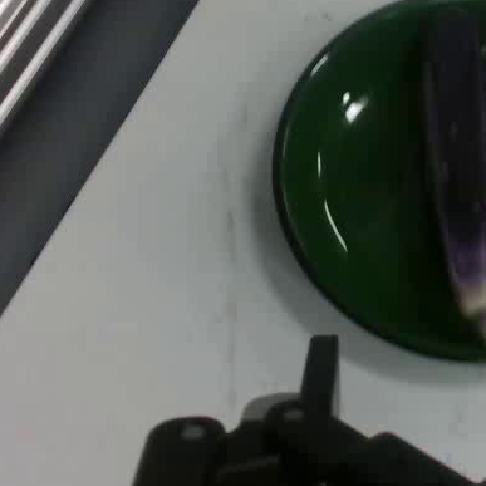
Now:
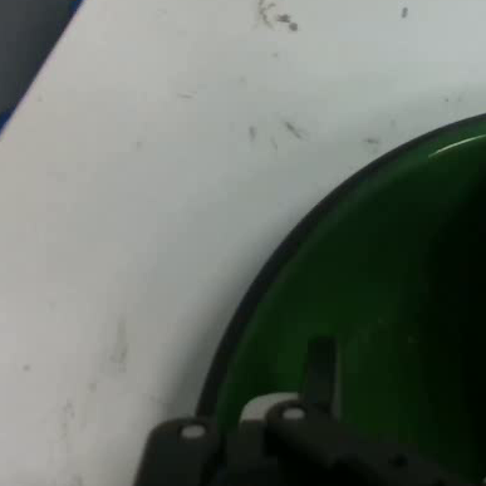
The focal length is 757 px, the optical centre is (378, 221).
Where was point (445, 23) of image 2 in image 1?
out of view
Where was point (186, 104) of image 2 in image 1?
[273, 6]
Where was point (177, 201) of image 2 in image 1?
[268, 51]
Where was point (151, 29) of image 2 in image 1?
out of view
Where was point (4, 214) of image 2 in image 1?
[185, 57]
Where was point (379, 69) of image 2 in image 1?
out of view
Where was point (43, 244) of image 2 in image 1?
[204, 70]
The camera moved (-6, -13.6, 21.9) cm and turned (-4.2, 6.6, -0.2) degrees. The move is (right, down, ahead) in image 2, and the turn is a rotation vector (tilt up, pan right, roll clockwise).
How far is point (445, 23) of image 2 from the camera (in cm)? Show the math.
In image 1: out of view, so can't triangulate
Estimated depth ≈ 26.9 cm
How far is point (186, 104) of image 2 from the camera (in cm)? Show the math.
In image 1: (273, 6)
Lens distortion: small
Corrected for the turn = (273, 6) rotated by (4.2, -6.6, 0.2) degrees = (179, -62)
Shift in y = -62 - 104 = -166 px
Pixels from centre = -62 - 221 = -283 px
Depth = (focal length × move down - pixels from centre × move ahead) / shift = (757 × (-13.6) - (-283) × 21.9) / (-166) = (-10295.2 - (-6197.7)) / (-166) = -4097.5 / (-166) = 24.7 cm
